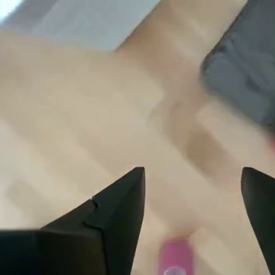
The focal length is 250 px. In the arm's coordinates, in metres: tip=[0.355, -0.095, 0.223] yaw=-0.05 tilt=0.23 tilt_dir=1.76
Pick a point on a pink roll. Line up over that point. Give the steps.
Pink roll: pixel (176, 256)
Going straight down, the gripper lands at: (190, 126)
Error right in the image: about -0.017 m
Error up in the image: about -0.171 m
Image right, in the arm's axes = (cos(yaw), sin(yaw)) = (cos(-0.05), sin(-0.05)) = (0.999, -0.050)
Image up, in the arm's axes = (-sin(yaw), cos(yaw)) = (0.050, 0.999)
Move = error right * image right + error up * image up = -0.017 * (0.999, -0.050) + (-0.171) * (0.050, 0.999) = (-0.026, -0.170) m
Goal = tip + move = (0.355, -0.095) + (-0.026, -0.170) = (0.329, -0.265) m
Distance to move = sqrt((-0.026)^2 + (-0.170)^2) = 0.172 m
Lined up before the move (within 0.02 m)? 0.172 >= 0.02, so no
